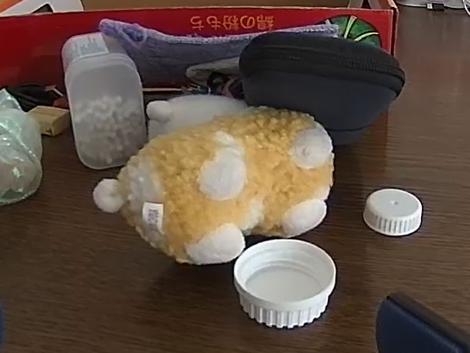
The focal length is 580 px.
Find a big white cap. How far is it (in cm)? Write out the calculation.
Location: (286, 282)
Opposite edges: (234, 283), (335, 283)
Span in pixels = 335 - 234 = 101 px
Physical span: about 4.0 cm
Depth = focal length * physical span / span in pixels = 580 * 4.0 / 101 = 23.0 cm
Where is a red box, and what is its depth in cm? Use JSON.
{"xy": [37, 47], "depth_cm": 43.2}
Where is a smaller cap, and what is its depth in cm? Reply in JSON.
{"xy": [391, 210], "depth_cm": 27.1}
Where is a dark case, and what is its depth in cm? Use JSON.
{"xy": [320, 84], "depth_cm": 23.7}
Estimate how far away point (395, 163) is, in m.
0.329
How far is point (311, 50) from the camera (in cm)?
23.0
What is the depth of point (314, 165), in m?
0.249
